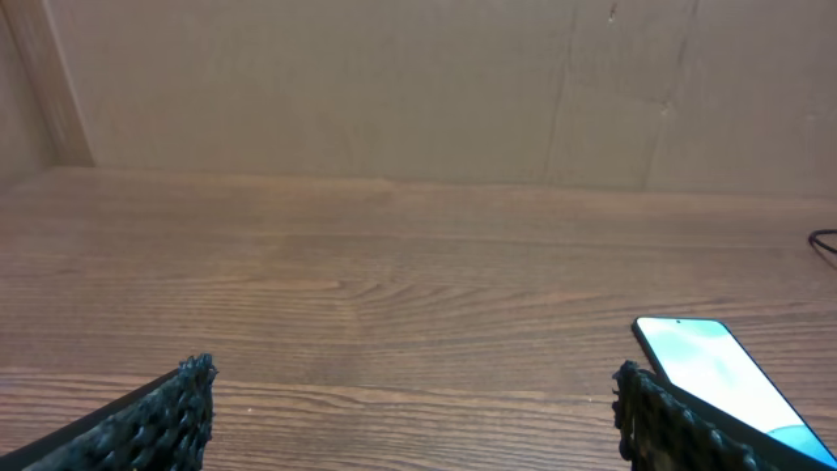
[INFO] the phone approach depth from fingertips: 0.178 m
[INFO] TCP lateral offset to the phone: right by 0.214 m
